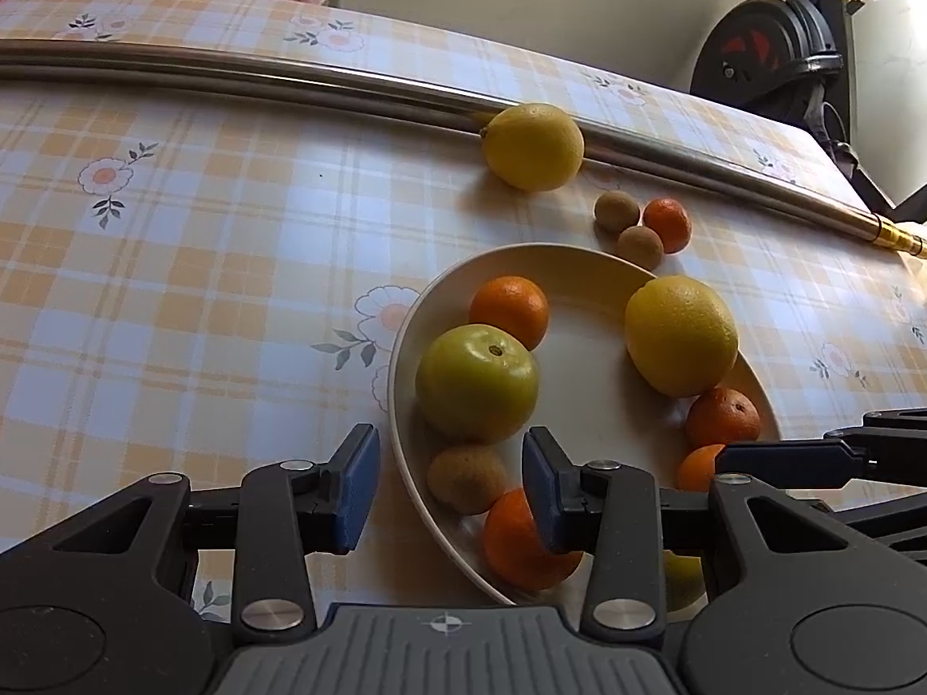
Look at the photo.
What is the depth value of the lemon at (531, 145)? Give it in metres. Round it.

Approximately 0.34 m

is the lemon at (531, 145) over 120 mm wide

No

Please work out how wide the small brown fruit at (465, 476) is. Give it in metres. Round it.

Approximately 0.03 m

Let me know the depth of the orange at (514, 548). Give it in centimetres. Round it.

Approximately 19 cm

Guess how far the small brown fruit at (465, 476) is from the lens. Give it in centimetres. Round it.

Approximately 21 cm

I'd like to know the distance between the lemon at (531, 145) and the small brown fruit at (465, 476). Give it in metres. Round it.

Approximately 0.20 m

